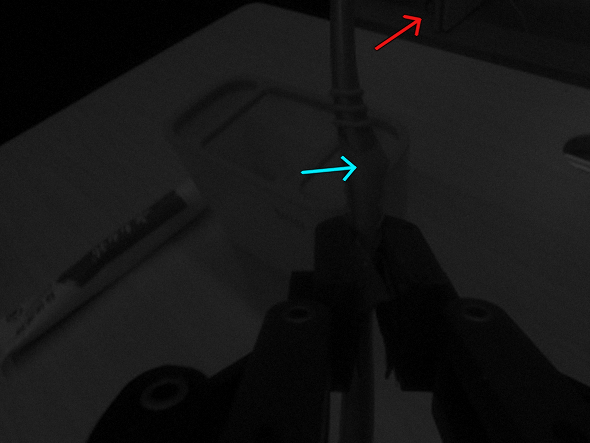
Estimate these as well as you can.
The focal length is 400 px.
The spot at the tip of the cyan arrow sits 9 centimeters from the camera.
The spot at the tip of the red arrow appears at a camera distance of 172 centimeters.
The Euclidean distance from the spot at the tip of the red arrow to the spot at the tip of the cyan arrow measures 192 centimeters.
